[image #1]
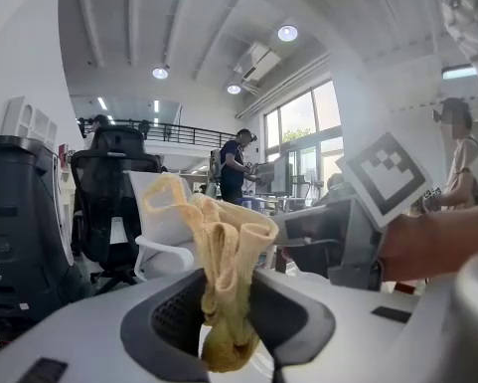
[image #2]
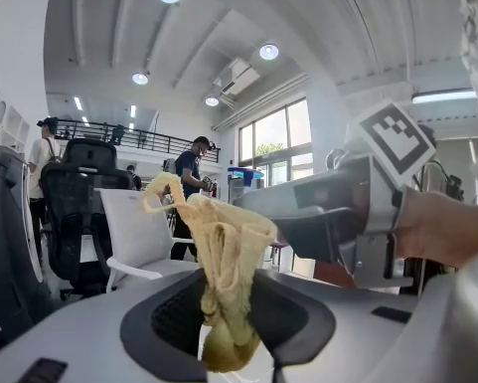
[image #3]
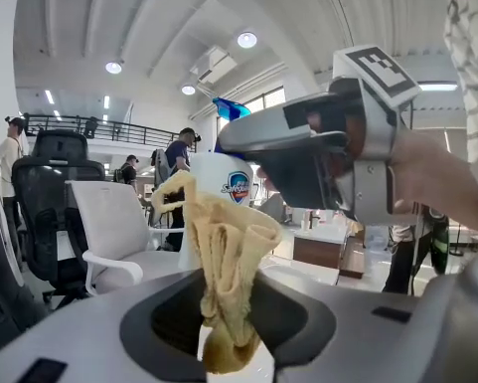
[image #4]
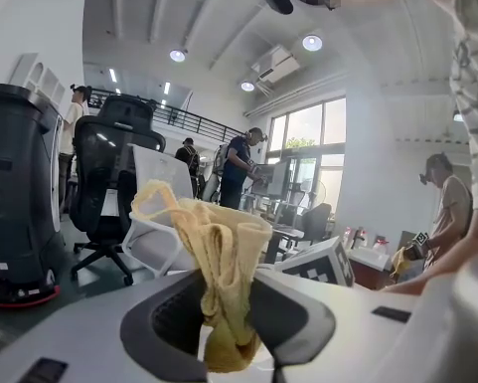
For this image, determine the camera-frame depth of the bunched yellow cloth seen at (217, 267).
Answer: 0.3 feet
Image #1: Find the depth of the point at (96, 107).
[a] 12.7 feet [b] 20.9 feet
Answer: [a]
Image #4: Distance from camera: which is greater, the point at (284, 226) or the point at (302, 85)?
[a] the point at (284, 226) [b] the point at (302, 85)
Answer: [b]
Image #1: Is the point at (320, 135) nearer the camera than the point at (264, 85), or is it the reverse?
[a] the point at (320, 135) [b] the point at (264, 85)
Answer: [a]
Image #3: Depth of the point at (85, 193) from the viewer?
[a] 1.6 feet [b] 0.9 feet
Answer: [a]
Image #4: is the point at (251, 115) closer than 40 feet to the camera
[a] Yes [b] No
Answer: [a]
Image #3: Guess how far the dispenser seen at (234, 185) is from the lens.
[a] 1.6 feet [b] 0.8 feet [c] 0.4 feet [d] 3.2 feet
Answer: [c]
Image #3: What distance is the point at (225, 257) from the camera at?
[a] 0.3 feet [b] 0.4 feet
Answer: [a]
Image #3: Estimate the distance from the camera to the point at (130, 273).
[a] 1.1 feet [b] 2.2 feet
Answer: [a]
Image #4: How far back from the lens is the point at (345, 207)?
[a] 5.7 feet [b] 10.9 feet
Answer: [b]
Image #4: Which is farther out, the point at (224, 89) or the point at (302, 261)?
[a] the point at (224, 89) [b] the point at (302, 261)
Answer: [a]
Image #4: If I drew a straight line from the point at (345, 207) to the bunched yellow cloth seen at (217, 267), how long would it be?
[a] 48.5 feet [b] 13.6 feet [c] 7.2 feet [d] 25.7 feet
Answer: [b]
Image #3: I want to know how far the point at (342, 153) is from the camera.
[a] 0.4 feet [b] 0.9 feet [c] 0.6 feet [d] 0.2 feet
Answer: [a]
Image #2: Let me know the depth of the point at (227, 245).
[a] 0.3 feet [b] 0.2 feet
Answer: [a]
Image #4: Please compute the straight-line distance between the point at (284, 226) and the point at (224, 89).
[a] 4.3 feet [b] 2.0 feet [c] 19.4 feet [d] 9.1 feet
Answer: [c]
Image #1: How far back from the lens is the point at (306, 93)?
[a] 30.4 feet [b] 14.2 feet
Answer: [b]
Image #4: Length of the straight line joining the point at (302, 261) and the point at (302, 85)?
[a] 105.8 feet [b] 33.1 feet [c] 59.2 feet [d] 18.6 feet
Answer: [d]
